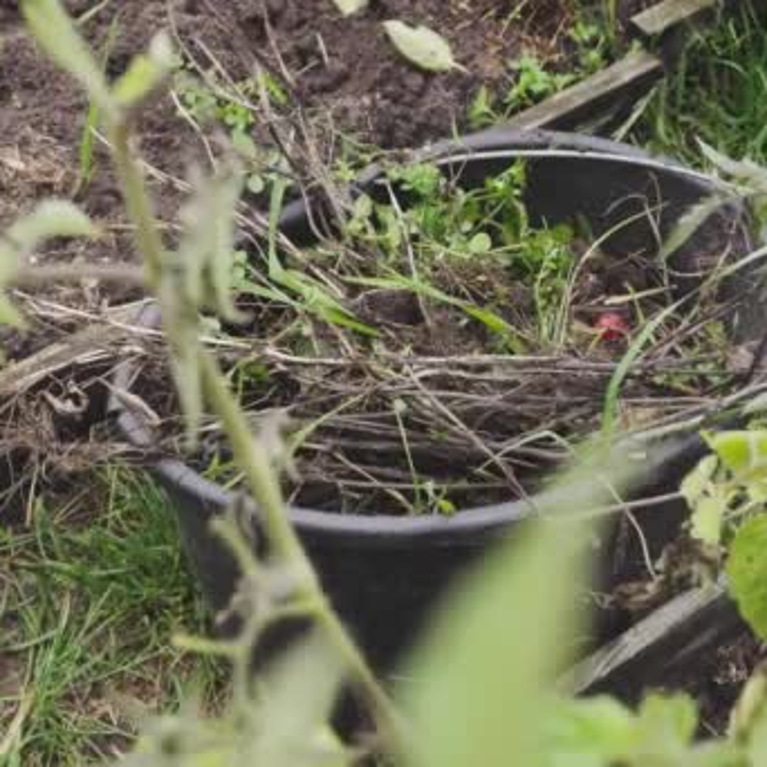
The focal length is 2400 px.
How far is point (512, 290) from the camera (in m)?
1.737
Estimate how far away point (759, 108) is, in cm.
230.6
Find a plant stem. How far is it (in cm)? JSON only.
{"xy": [245, 442], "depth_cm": 83.6}
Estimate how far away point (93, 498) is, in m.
1.933
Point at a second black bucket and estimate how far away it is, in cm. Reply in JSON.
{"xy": [447, 546], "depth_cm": 151.8}
